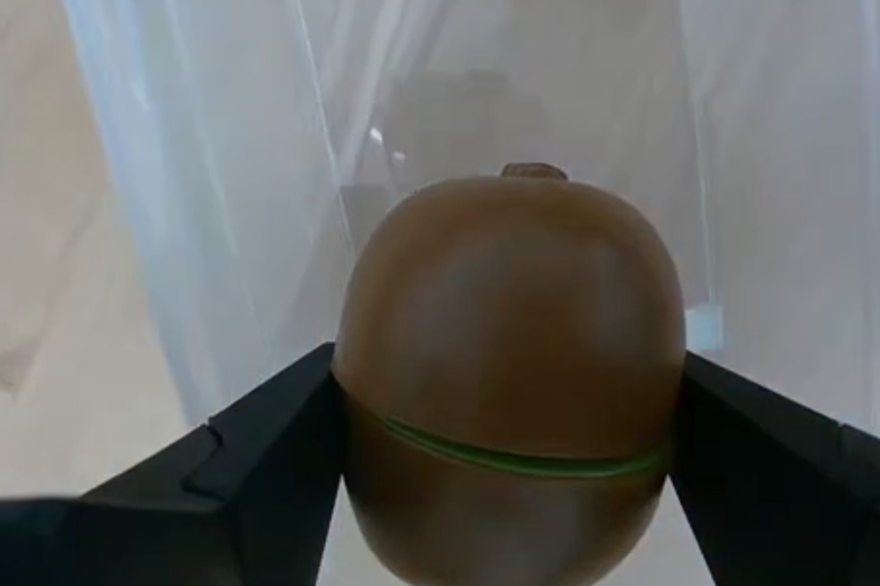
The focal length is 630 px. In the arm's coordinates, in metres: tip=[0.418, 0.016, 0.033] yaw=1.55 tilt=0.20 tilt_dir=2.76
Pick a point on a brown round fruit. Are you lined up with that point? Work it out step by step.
Brown round fruit: pixel (510, 381)
Where the gripper would land: (510, 379)
Error right in the image ≈ -0.004 m
Error up in the image ≈ 0.009 m
Image right, in the arm's axes = (cos(yaw), sin(yaw)) = (cos(1.55), sin(1.55)) = (0.021, 1.000)
Image up, in the arm's axes = (-sin(yaw), cos(yaw)) = (-1.000, 0.021)
Move = error right × image right + error up × image up = -0.004 × (0.021, 1.000) + 0.009 × (-1.000, 0.021) = (-0.009, -0.004) m
Goal = tip + move = (0.418, 0.016) + (-0.009, -0.004) = (0.409, 0.012) m
Length of the move = √((-0.009)² + (-0.004)²) = 0.010 m
Lined up (within 0.02 m)? 0.010 < 0.02, so yes
